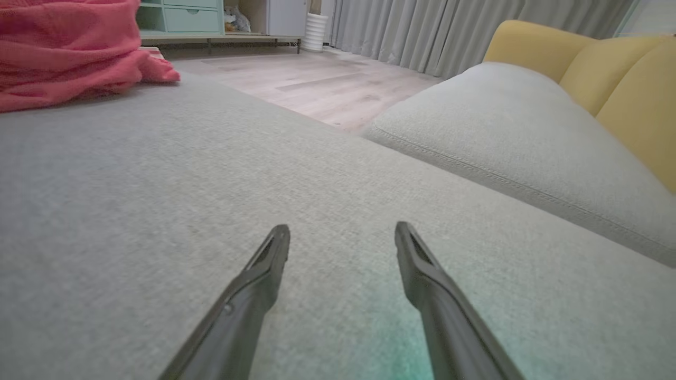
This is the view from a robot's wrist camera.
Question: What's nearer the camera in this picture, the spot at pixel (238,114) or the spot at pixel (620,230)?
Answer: the spot at pixel (238,114)

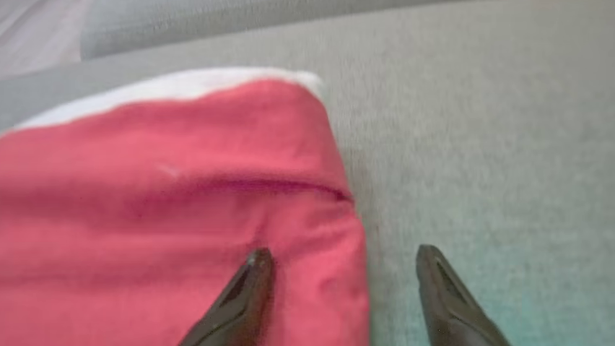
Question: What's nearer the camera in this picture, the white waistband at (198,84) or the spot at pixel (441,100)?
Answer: the white waistband at (198,84)

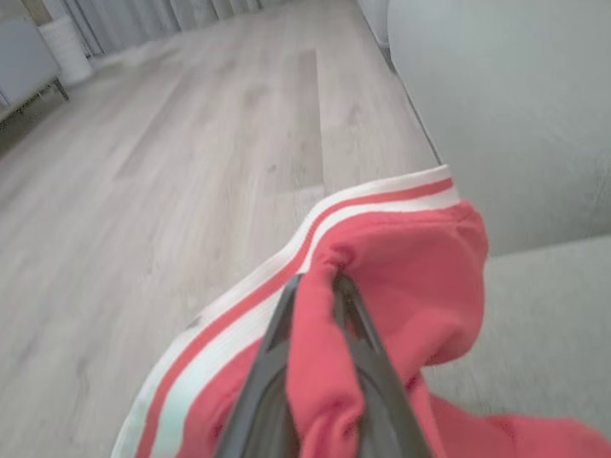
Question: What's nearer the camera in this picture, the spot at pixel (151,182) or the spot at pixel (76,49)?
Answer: the spot at pixel (151,182)

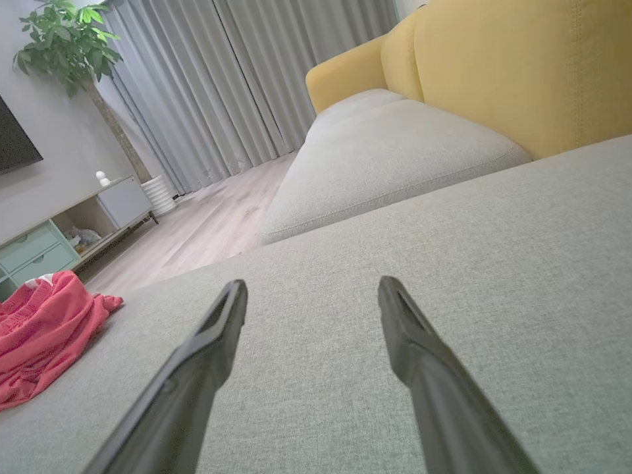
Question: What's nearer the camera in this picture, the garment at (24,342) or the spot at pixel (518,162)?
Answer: the garment at (24,342)

